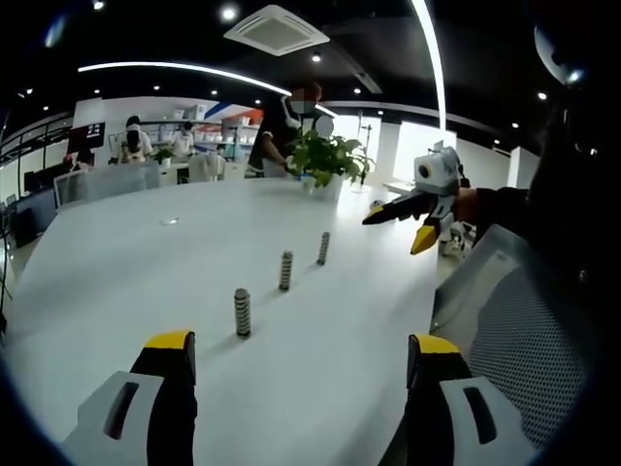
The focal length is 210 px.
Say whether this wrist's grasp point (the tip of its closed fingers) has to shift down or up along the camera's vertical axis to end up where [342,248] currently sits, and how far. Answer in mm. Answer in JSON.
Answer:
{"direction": "up", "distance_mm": 40}

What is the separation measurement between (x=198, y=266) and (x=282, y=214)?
0.372 meters

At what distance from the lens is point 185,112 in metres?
3.605

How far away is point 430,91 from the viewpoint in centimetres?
294.5

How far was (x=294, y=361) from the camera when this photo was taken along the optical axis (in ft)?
0.562

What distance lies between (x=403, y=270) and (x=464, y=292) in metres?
0.143

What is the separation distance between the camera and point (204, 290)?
24.5cm

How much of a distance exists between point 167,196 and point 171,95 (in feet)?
16.080

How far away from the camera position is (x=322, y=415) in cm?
12.0

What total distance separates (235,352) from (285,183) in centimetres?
122.7

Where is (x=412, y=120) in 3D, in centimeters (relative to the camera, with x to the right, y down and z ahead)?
(266.0, -299.9, 405.9)

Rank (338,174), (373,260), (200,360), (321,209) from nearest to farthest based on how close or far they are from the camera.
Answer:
(200,360)
(373,260)
(321,209)
(338,174)

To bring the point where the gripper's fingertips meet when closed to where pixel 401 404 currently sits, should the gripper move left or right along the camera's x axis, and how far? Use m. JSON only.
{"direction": "right", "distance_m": 0.081}

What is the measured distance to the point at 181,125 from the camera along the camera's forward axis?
3.649m

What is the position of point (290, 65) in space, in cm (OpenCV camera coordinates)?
(-34.8, -353.2, 304.5)

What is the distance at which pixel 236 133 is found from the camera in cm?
351.3

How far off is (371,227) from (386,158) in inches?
191.11

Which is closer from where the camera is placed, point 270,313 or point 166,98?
point 270,313

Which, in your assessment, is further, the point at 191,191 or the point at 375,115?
the point at 375,115

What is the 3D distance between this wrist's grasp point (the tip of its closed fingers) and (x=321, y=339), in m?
0.102

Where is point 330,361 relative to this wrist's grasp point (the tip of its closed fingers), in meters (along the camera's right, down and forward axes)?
(0.019, 0.062, 0.060)

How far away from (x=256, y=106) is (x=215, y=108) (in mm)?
1074

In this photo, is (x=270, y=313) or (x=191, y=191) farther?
(x=191, y=191)

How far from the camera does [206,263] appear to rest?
308 mm

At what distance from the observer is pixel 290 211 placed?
2.211 feet

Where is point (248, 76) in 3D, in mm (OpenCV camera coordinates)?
(-1284, -3562, 3291)

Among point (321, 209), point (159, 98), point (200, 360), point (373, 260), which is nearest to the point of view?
point (200, 360)
